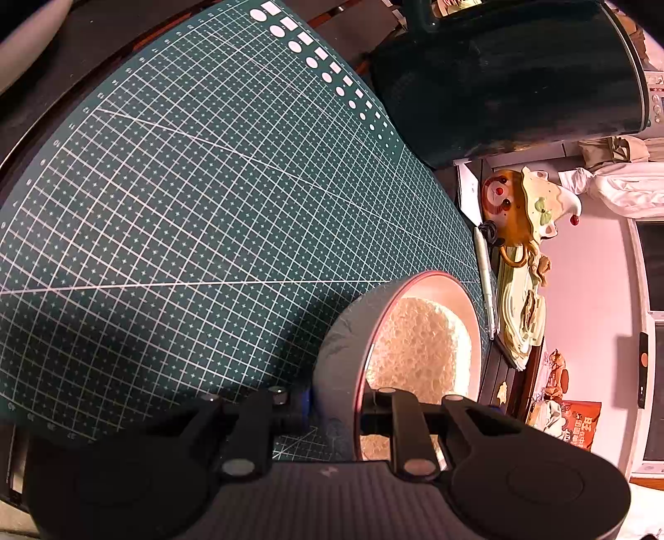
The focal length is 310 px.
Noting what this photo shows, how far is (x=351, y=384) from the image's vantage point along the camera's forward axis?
10.6 cm

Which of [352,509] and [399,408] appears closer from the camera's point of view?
[352,509]

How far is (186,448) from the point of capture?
0.06 metres

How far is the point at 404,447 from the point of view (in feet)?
0.23

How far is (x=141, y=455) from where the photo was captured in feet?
0.19

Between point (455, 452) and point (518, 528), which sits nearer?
point (518, 528)

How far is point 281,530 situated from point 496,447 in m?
0.05

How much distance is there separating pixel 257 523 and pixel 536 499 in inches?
2.14

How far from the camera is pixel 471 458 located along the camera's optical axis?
60 millimetres

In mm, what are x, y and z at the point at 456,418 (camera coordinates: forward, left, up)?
(81, -35, -33)

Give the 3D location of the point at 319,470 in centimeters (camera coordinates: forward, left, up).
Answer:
(6.1, 0.4, -3.6)

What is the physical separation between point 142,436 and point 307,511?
0.05 meters

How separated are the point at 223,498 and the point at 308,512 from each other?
0.02 metres

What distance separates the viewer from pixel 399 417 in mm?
85

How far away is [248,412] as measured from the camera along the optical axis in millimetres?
85

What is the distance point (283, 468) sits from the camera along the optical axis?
0.200 feet

